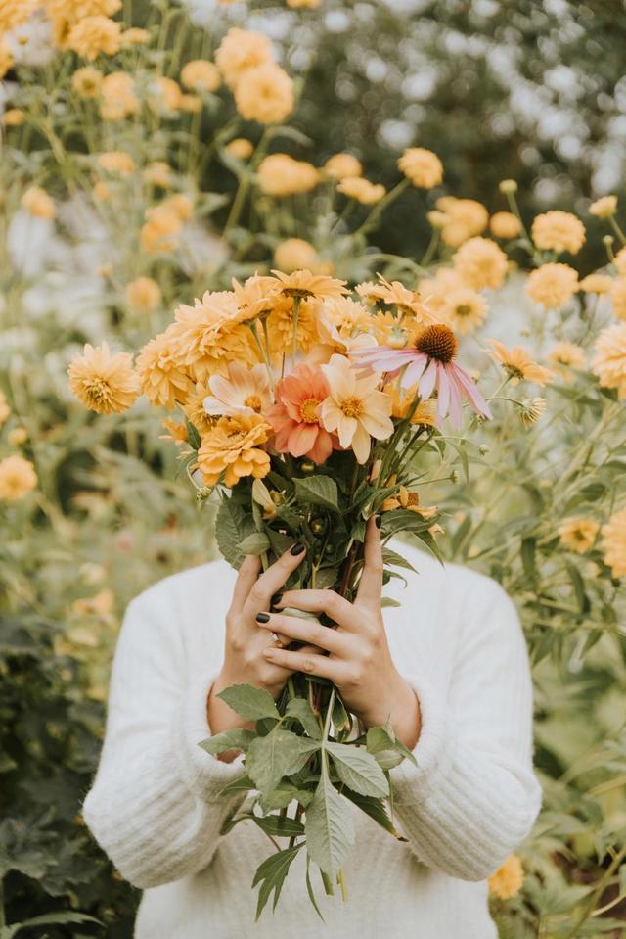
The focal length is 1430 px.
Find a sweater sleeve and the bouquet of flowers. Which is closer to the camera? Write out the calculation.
Sweater sleeve: at (473, 749), depth ≈ 132.0 cm
Bouquet of flowers: at (309, 481), depth ≈ 102.7 cm
Comparison: 102.7 < 132.0
Closer: bouquet of flowers
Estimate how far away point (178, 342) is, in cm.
104.1
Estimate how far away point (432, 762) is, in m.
1.23
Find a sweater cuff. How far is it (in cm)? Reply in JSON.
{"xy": [194, 754], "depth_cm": 123.6}
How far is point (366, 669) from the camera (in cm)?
112.0
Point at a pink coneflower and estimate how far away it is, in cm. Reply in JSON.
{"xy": [429, 370], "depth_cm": 101.6}
